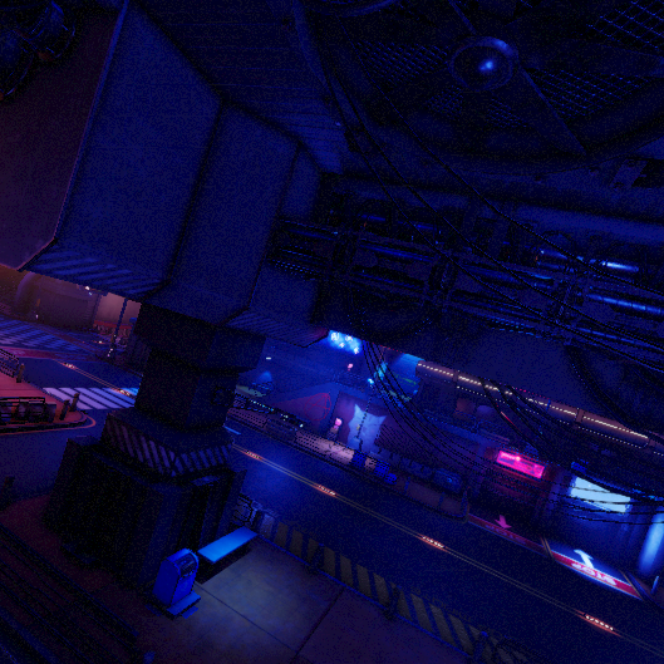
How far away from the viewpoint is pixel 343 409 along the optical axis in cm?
3450

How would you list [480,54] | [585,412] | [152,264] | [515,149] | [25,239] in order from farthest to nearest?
1. [585,412]
2. [152,264]
3. [25,239]
4. [515,149]
5. [480,54]

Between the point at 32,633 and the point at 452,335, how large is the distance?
1281cm

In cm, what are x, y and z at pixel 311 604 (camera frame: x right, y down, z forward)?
(-62, 849, 1194)

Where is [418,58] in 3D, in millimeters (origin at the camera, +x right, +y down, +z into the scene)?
(1198, -3759, 5838)

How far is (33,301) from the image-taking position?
153ft

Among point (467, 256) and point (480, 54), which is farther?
point (467, 256)

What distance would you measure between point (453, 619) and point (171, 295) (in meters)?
14.6

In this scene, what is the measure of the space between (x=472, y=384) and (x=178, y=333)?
29801mm

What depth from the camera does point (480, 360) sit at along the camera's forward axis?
12.2 m

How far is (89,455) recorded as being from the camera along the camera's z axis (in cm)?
1166

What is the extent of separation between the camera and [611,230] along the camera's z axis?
9456 mm

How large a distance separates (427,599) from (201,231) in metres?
15.1

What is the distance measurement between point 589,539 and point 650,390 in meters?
23.3

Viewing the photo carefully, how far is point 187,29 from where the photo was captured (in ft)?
26.1

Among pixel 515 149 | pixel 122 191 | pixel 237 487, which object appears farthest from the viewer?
pixel 237 487

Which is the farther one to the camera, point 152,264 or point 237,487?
point 237,487

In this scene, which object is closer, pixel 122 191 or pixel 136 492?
pixel 122 191

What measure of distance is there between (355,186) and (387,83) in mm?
5262

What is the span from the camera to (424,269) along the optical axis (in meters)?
9.34

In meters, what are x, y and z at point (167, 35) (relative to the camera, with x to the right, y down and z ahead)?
(-3.27, -5.85, 8.36)

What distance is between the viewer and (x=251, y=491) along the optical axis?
19.1m

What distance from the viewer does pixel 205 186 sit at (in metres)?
10.1
